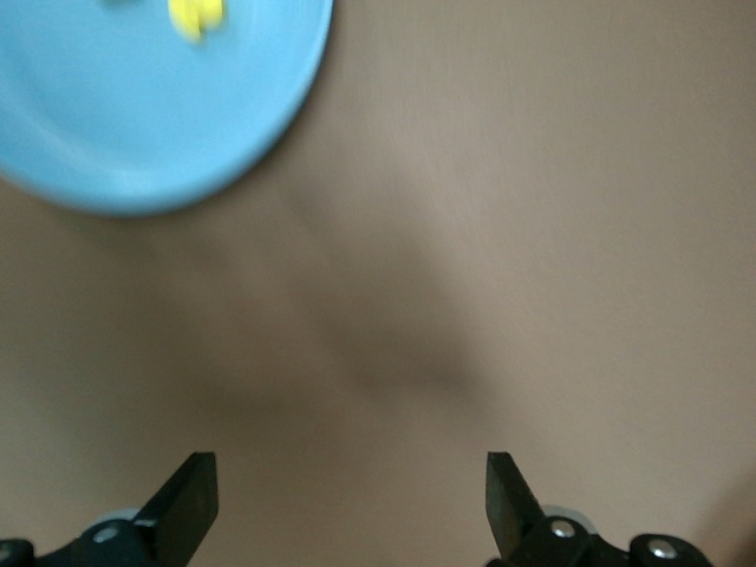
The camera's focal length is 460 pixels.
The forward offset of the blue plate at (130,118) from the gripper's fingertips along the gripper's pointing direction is 6.5 centimeters.
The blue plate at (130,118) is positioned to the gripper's left.
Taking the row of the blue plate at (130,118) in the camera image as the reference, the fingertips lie below it.
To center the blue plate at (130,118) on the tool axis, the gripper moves 11.0 centimeters to the left and 13.8 centimeters up.
